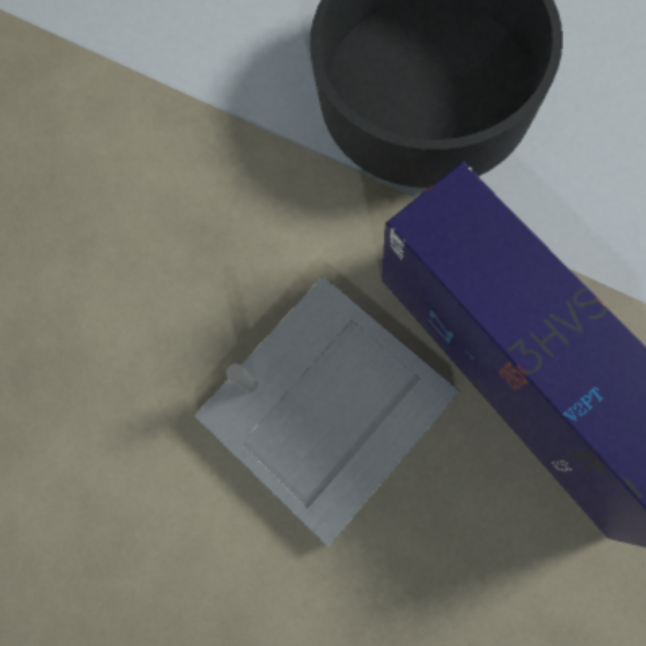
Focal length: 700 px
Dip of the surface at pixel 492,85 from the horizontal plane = 0°
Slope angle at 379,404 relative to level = 0°
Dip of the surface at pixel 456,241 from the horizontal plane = 0°
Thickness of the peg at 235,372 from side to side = 6 mm
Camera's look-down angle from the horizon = 77°
